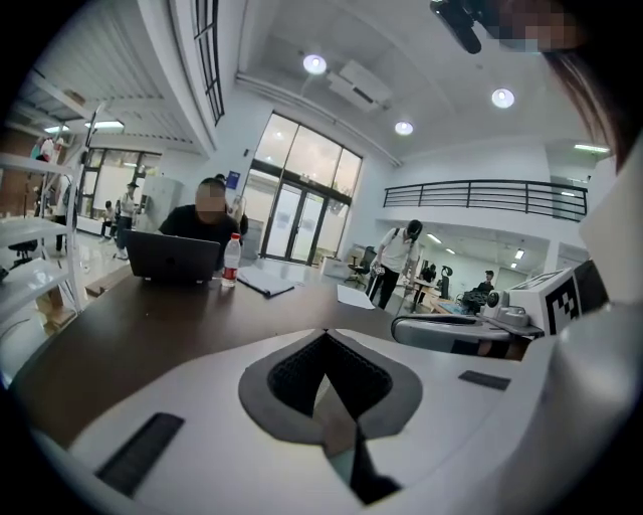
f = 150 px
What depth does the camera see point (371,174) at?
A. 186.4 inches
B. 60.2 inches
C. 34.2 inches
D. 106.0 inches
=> A
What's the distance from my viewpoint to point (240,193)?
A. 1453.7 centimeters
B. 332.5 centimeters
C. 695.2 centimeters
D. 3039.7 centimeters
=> B
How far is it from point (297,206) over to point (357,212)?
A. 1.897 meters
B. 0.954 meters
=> A
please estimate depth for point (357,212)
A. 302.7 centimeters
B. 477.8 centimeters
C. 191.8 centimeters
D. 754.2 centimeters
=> B
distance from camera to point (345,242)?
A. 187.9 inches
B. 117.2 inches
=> A
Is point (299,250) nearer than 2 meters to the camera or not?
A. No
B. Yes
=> A
